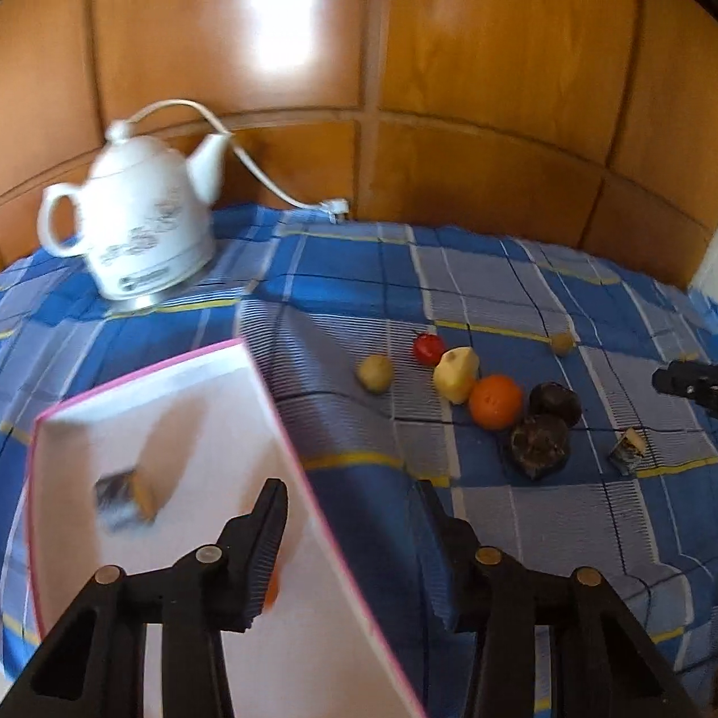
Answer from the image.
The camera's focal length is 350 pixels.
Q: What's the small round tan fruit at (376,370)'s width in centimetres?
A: 2.6
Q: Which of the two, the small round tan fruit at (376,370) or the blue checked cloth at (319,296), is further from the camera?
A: blue checked cloth
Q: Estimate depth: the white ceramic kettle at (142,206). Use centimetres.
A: 24.7
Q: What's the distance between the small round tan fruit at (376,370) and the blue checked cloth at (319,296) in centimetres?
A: 11.5
